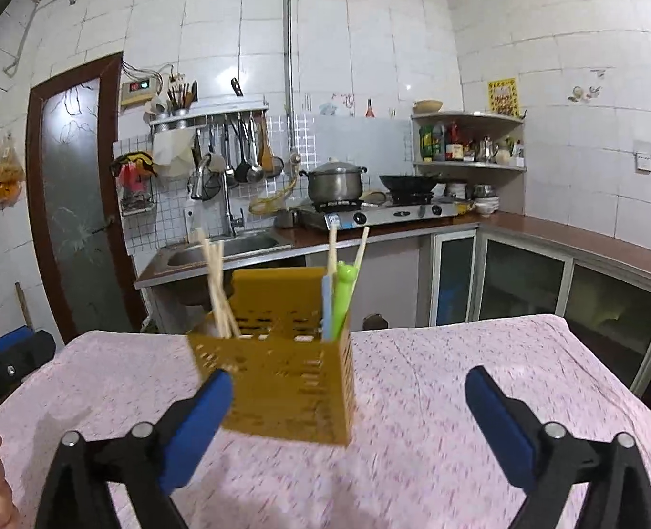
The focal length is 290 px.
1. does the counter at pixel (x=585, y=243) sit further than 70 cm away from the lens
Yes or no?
Yes
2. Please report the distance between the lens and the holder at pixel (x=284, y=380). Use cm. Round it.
24 cm
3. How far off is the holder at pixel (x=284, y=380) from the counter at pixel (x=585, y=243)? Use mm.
1325 mm
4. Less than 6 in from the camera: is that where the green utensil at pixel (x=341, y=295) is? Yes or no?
No
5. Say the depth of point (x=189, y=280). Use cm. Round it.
97 cm
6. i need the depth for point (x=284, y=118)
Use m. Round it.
1.39 m
